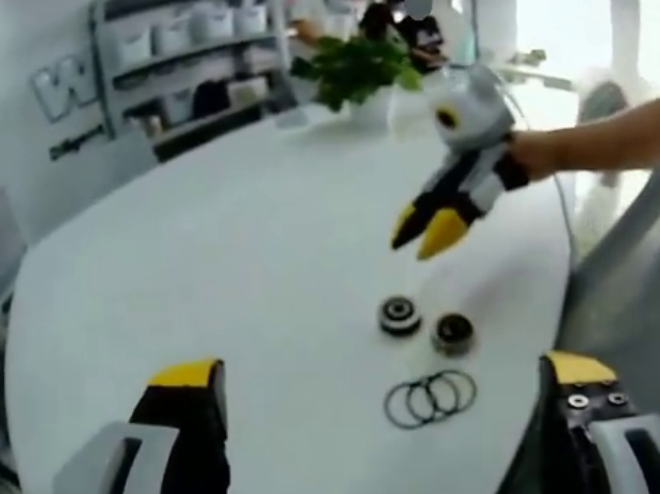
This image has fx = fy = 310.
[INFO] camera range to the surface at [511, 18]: 3251mm.
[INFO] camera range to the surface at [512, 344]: 249mm.
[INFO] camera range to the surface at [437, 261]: 367mm.
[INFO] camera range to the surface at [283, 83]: 2669mm.
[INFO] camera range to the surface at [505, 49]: 3633mm.
